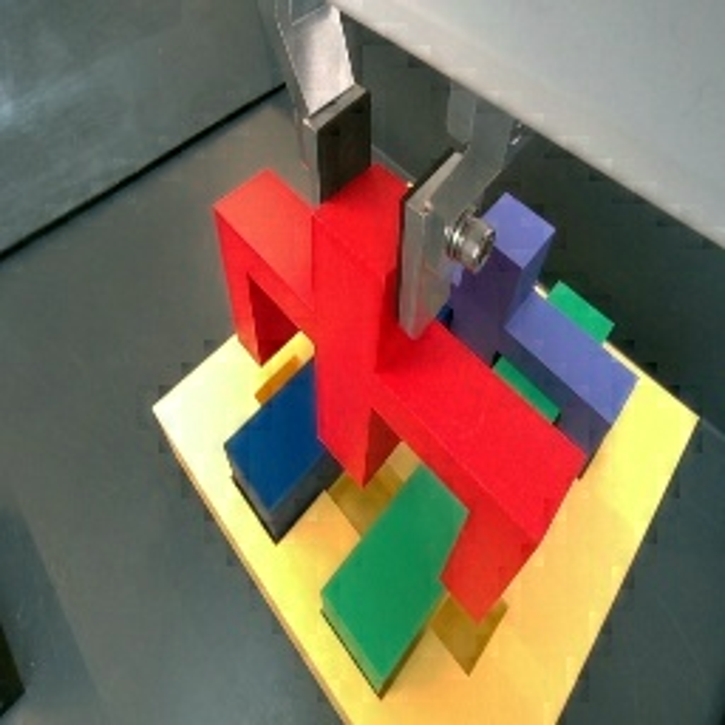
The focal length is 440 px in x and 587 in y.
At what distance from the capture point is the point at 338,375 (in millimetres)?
170

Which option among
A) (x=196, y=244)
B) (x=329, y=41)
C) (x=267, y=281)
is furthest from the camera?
(x=196, y=244)

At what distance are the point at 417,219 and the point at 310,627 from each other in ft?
0.516

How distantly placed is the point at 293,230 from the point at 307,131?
5.8 centimetres

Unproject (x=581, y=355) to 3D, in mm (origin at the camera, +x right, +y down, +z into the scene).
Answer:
(117, -3, 227)

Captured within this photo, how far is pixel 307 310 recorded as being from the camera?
0.548 feet

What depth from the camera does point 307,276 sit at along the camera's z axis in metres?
0.173

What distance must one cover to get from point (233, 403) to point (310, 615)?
0.331ft

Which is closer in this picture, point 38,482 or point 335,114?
point 335,114

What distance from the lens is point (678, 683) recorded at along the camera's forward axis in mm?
247

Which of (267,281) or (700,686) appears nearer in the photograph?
(267,281)

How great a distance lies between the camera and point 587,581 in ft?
0.714

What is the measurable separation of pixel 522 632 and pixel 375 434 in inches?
4.17

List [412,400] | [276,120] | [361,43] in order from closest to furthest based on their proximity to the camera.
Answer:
[412,400], [361,43], [276,120]

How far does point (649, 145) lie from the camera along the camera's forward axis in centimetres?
6.1

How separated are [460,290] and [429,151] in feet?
0.679

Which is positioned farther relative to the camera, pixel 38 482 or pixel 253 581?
pixel 38 482

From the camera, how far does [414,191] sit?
4.54 inches

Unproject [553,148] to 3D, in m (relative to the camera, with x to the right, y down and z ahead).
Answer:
(0.152, -0.122, 0.335)

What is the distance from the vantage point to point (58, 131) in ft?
1.287

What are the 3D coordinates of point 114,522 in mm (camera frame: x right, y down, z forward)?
(-153, 77, 280)

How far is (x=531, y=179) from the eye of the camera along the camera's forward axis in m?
0.357

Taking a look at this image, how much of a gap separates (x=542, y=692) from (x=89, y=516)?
27.0 centimetres
